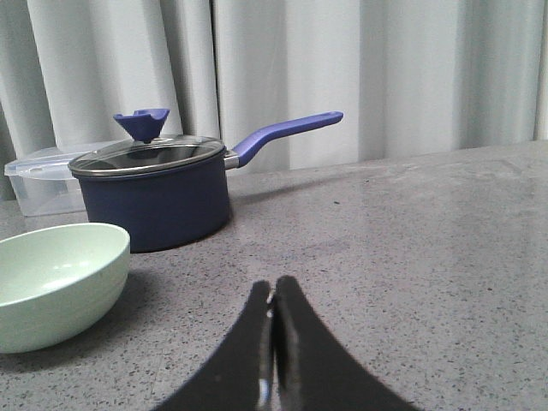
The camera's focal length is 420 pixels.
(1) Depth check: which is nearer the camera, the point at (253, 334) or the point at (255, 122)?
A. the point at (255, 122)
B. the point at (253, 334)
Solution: B
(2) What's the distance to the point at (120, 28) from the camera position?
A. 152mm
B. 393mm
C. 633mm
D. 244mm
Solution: C
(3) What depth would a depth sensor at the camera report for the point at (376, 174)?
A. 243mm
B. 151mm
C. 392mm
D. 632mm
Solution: D
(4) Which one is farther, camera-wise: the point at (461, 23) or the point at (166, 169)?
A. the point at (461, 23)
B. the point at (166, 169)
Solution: A
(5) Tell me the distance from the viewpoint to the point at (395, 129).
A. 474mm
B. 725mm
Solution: B
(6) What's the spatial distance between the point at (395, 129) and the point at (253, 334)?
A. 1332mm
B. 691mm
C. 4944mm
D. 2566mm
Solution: B
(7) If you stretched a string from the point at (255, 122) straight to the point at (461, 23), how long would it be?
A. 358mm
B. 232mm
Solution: A
